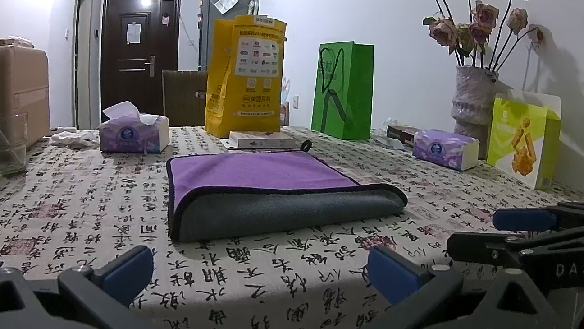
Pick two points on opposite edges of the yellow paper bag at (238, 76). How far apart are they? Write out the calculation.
Real size ≈ 18.8 cm
Opposite edges: (208, 74), (281, 79)
Size in the image = √((281 - 208)² + (79 - 74)²) = 73 px
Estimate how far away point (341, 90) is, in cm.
87.8
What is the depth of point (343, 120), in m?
0.880
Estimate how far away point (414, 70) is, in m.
1.138
